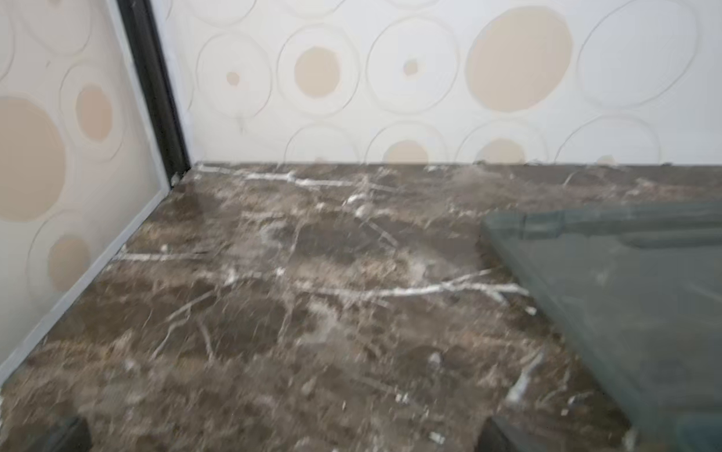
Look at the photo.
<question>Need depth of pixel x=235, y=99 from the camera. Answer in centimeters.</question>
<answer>48.8 cm</answer>
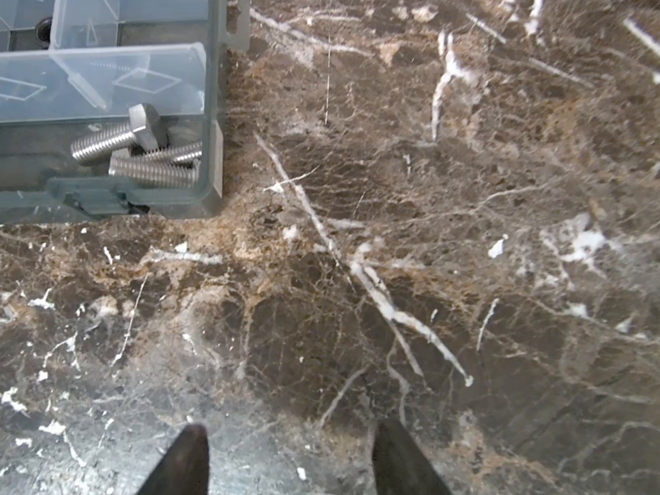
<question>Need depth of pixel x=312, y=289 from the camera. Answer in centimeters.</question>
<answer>20.4 cm</answer>
